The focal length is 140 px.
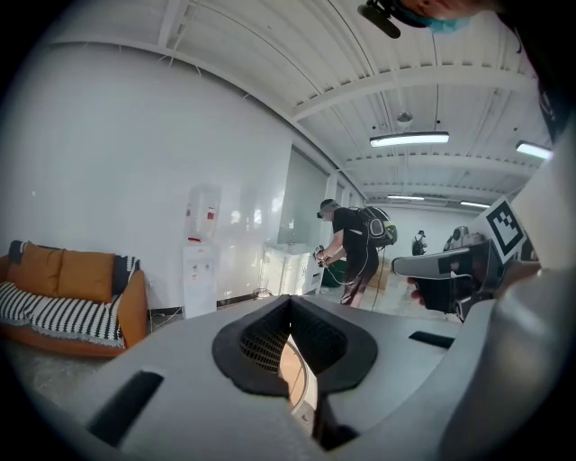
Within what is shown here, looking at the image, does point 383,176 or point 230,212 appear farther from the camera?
point 383,176

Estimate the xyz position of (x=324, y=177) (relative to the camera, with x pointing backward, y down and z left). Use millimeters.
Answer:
(-3178, -1233, -906)

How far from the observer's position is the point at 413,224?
385.8 cm

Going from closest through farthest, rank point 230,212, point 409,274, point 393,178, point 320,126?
point 409,274 → point 230,212 → point 320,126 → point 393,178

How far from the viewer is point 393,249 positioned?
4256 millimetres

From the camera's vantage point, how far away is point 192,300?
95.9cm

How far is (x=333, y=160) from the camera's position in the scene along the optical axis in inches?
111.82

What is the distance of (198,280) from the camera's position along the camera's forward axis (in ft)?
3.309

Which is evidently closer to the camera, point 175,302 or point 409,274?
point 409,274

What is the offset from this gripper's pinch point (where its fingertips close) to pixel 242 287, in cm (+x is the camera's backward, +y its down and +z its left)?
(-157.6, 75.2, 61.3)

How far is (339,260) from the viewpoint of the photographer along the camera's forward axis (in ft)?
7.868

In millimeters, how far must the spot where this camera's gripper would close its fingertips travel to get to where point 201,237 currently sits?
1231

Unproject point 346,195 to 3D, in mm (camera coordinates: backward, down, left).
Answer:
(-4103, -1026, -1903)

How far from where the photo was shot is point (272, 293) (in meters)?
1.706

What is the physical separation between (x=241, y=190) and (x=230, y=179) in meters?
0.181

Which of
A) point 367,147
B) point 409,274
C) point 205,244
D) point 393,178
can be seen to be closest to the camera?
point 409,274

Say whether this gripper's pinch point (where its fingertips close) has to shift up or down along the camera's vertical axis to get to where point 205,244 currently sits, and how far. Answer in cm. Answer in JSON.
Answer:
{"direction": "down", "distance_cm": 9.3}

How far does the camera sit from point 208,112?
108.1 cm

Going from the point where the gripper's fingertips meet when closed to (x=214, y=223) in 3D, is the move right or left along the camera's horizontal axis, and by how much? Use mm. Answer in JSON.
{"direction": "left", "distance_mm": 698}

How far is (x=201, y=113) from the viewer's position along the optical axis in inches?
40.77

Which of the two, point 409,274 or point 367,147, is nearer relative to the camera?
point 409,274

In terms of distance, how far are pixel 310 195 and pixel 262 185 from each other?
4.505 feet

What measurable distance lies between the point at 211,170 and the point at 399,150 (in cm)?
333.6

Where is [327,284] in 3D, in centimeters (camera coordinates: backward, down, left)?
(-250.3, 113.0, -77.7)

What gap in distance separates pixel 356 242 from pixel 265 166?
1.472 m

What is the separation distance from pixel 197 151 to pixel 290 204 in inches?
63.97

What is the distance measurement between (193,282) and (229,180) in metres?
1.098
